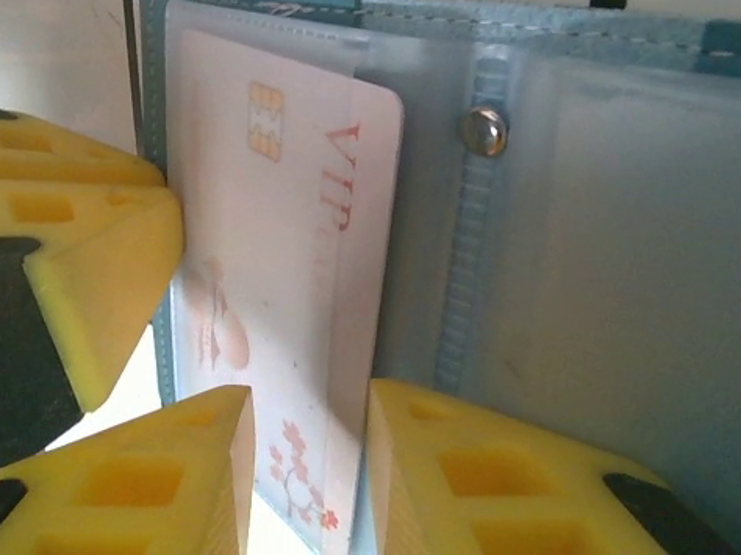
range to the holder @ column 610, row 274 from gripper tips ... 5 cm
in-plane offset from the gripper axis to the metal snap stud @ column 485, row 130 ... right by 2 cm and up by 4 cm
